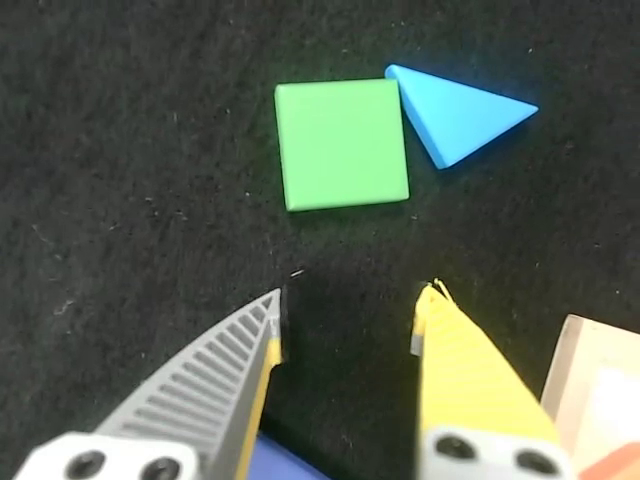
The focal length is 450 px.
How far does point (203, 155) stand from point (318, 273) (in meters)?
0.05

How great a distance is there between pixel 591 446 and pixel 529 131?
0.10 metres

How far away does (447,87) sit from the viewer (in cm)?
13.9

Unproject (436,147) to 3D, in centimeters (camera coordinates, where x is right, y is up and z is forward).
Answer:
(3.9, 2.7, 13.9)

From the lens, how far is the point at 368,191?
0.13 metres

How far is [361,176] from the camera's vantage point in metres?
0.13

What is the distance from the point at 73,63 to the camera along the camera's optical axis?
13.2cm

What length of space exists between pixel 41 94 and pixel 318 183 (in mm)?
83

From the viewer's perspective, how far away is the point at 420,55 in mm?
146

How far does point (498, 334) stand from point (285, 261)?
7.4 cm

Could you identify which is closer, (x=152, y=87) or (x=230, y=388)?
(x=230, y=388)

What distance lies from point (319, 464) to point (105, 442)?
0.09 metres

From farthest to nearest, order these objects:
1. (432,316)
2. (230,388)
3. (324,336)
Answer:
(324,336)
(432,316)
(230,388)

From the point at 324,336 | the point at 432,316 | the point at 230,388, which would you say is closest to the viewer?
the point at 230,388

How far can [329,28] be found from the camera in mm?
142

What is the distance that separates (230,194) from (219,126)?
0.81 inches

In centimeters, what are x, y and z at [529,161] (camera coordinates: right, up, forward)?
(7.3, 2.4, 15.1)

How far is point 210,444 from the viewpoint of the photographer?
7.7 centimetres

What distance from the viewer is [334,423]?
14.2 cm

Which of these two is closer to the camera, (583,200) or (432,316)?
(432,316)

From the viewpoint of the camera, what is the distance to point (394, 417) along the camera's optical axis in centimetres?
14.5

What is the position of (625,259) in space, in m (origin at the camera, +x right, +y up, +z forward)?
(0.107, -0.008, 0.155)
